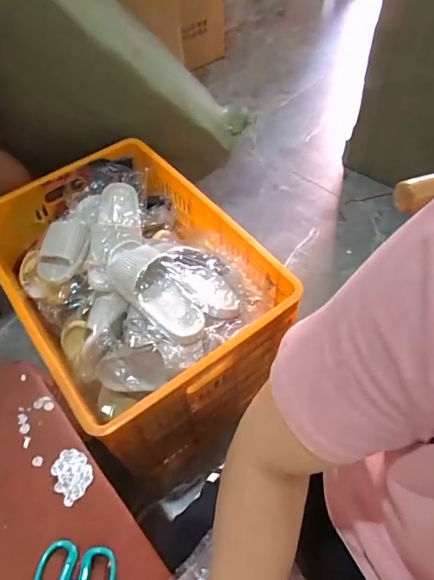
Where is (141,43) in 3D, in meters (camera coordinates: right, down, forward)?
(-0.197, -0.642, 1.075)

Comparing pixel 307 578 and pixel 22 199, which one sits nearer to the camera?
pixel 307 578

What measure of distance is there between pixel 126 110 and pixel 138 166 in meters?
0.164

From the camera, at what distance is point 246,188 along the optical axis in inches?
61.78

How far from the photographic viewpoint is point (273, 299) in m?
0.932

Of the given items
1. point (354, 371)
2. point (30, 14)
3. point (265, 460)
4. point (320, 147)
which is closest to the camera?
point (354, 371)

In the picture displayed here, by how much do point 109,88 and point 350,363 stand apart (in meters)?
1.046

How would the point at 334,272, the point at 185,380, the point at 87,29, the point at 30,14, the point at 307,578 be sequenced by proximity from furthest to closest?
the point at 334,272 → the point at 87,29 → the point at 30,14 → the point at 185,380 → the point at 307,578

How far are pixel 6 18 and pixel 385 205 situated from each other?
1286mm

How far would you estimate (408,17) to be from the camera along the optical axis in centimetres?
110.7

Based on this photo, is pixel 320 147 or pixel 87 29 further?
pixel 320 147

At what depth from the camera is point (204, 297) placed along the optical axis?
831 mm

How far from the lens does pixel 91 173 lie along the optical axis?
1084 mm

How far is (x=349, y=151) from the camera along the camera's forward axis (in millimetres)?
1600

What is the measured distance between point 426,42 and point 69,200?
1.055 metres

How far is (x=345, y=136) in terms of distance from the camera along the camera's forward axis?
1732 millimetres

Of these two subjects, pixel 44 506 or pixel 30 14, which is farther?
pixel 30 14

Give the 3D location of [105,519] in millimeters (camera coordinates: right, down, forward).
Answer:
(-132, 270, 510)

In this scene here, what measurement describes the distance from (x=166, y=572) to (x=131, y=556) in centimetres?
4.4

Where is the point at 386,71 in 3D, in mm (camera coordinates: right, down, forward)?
(501, -650, 1242)

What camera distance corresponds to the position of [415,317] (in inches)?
6.94

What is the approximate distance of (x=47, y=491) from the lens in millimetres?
528
